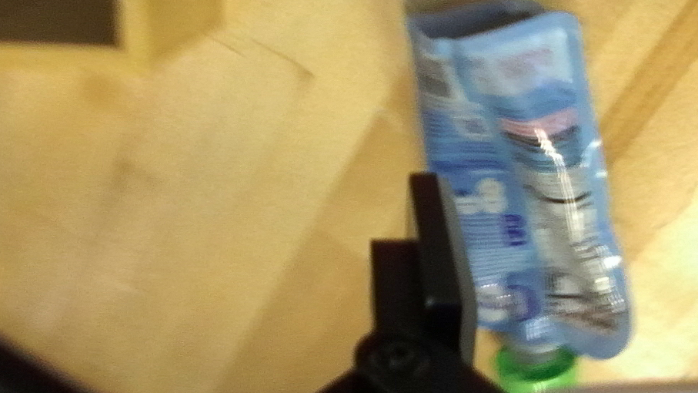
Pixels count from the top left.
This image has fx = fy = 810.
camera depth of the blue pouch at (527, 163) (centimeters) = 25.8
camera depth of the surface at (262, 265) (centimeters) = 34.6
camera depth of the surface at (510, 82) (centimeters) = 24.4
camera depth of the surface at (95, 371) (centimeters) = 39.4
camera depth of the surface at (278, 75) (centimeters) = 30.8
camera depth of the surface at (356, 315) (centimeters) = 34.5
